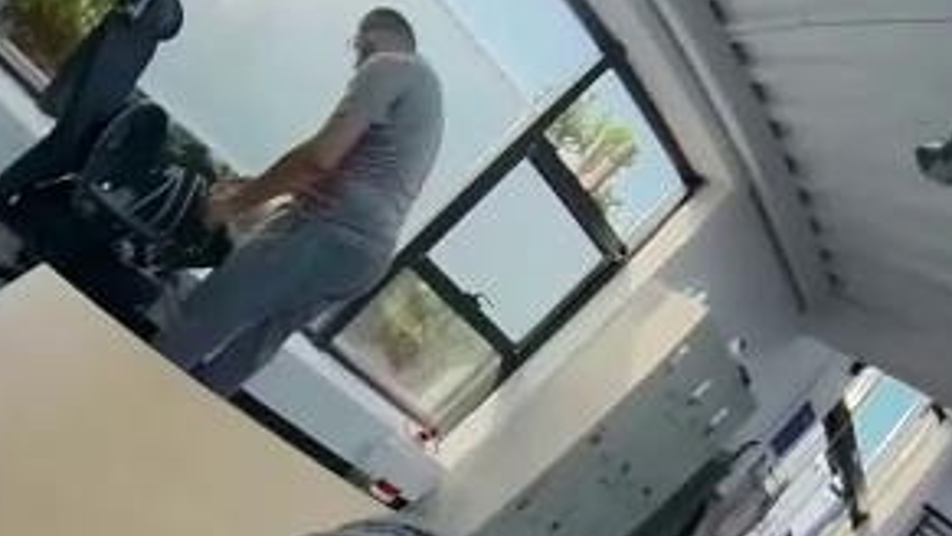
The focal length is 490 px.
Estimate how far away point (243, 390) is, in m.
2.088
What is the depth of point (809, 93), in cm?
176.5
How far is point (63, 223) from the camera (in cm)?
116.3
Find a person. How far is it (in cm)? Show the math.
Position in the image: (345, 194)
Edge pixels: (266, 170), (381, 267)
Span in pixels = √((381 − 266)² + (267 − 170)²) = 150 px
Actual span ≈ 40.2 cm
Depth = focal length × actual span / span in pixels = 490 × 40.2 / 150 = 131.3 cm
